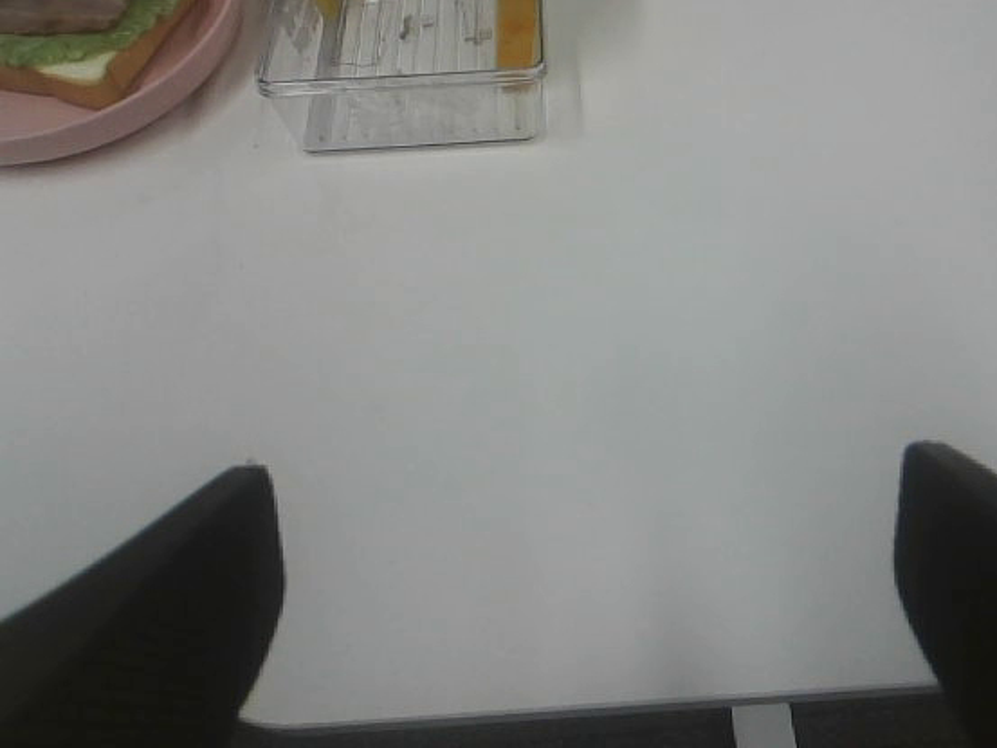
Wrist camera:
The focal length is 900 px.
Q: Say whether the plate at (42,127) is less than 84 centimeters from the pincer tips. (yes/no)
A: yes
